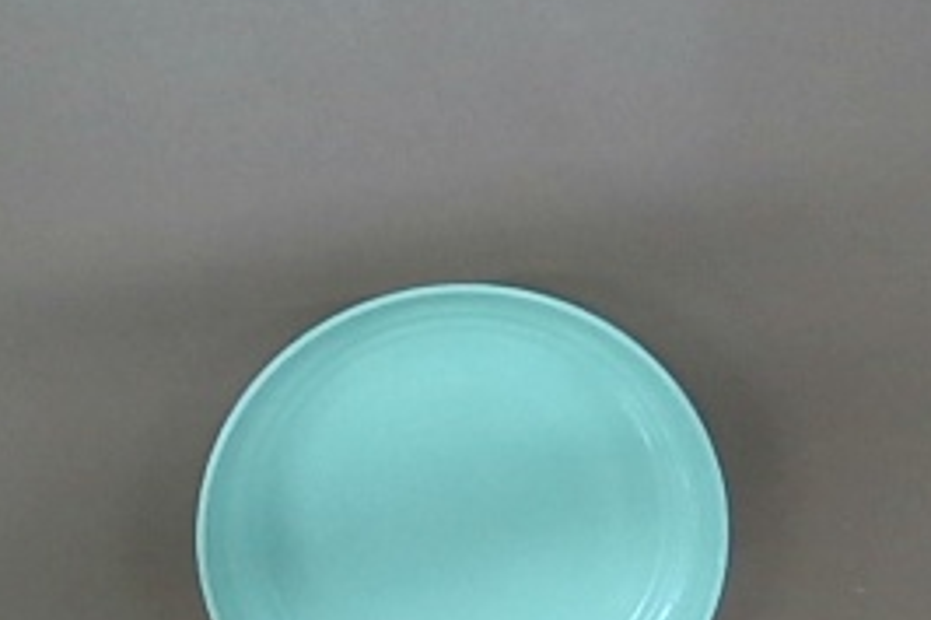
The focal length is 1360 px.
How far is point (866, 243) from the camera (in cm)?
51.3
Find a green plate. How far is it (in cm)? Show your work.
Pixel: (460, 495)
Opposite edges: (197, 534), (726, 534)
Span in the image = 726 - 197 = 529 px
Actual span ≈ 19.7 cm
Depth = focal length × actual span / span in the image = 1360 × 19.7 / 529 = 50.6 cm
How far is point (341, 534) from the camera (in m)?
0.524
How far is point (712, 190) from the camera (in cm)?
50.6
